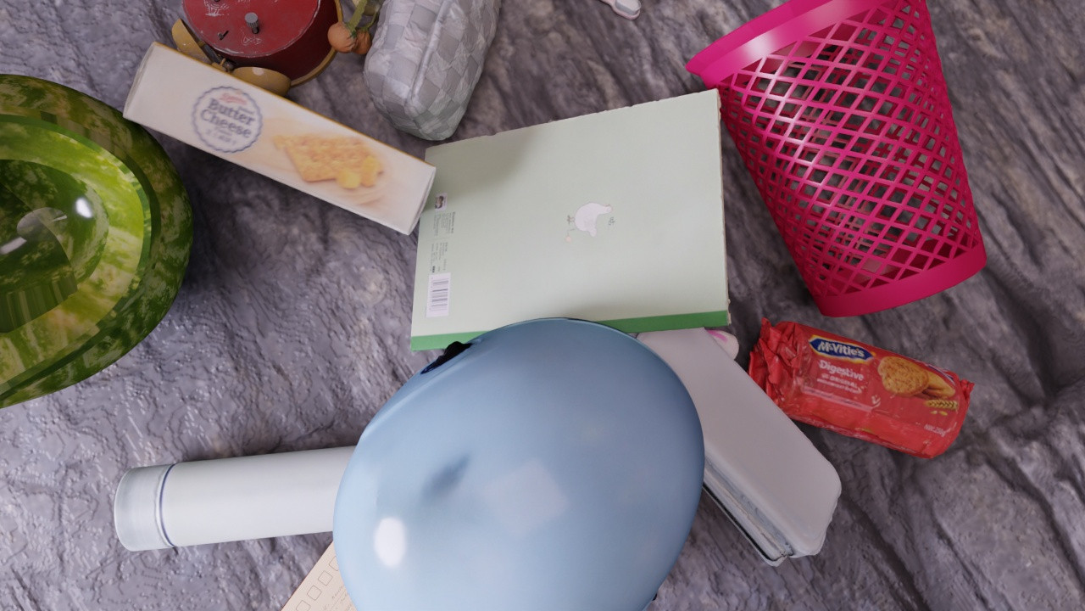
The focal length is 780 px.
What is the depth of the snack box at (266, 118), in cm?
58.7
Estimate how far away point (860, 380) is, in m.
0.592
